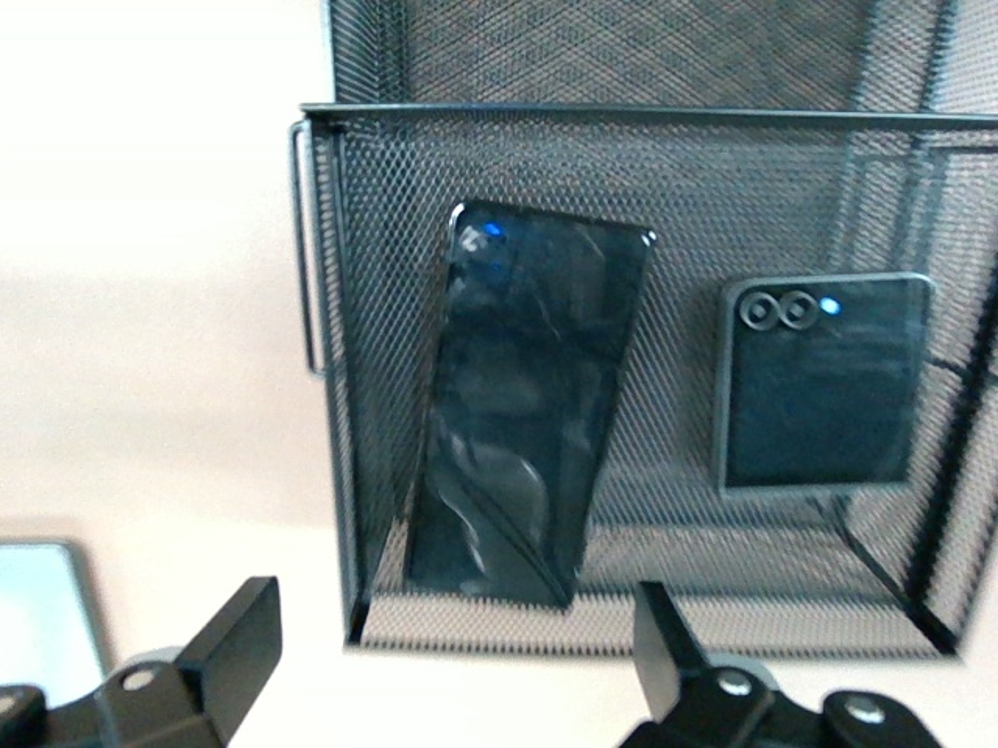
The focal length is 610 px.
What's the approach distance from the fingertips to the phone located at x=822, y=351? about 55 millimeters
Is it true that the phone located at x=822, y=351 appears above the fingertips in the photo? yep
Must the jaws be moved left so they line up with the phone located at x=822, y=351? nope
